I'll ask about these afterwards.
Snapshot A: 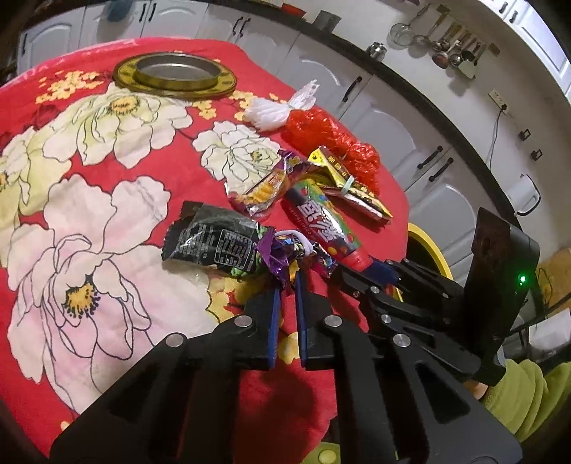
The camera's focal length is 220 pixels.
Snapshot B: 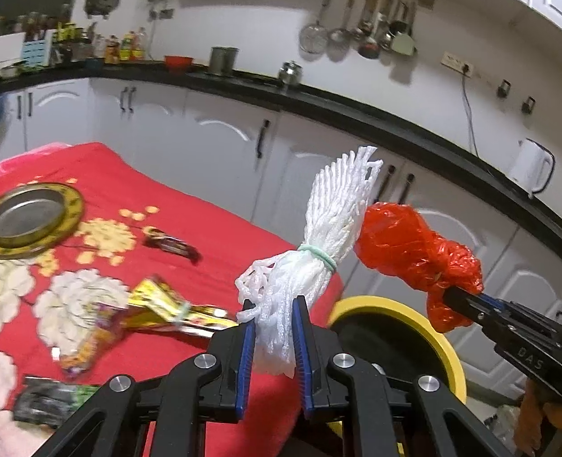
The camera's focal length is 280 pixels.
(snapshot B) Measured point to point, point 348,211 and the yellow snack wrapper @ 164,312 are 7.0 inches apart.
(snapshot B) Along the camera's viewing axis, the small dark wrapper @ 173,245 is 12.7 inches out.
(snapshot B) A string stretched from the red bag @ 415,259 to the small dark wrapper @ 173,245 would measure 10.6 inches.
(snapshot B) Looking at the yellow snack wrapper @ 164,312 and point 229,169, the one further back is point 229,169.
